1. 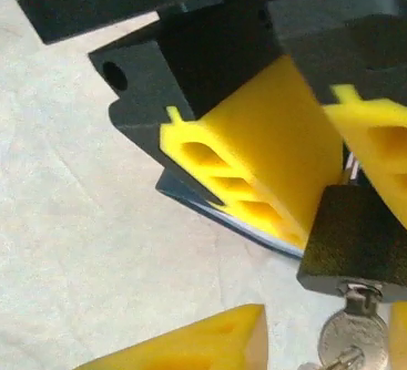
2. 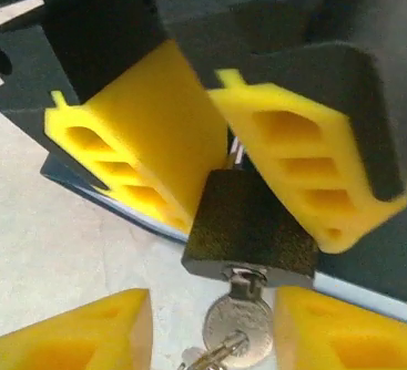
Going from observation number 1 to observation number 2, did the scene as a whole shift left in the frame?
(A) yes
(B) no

(A) yes

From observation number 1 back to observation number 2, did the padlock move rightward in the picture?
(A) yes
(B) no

(B) no

